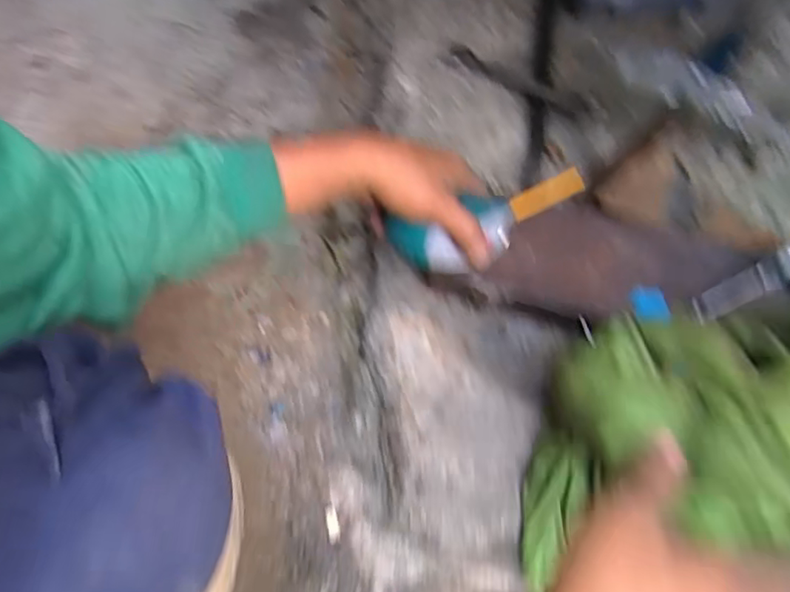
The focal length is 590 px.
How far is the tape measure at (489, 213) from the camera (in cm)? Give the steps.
Edges: (388, 241), (584, 190)
Real size ≈ 18.0 cm
Apparent size = sqrt((584 - 388)^2 + (241 - 190)^2) = 203 px
Depth = focal length * real size / apparent size = 590 * 18.0 / 203 = 52.3 cm
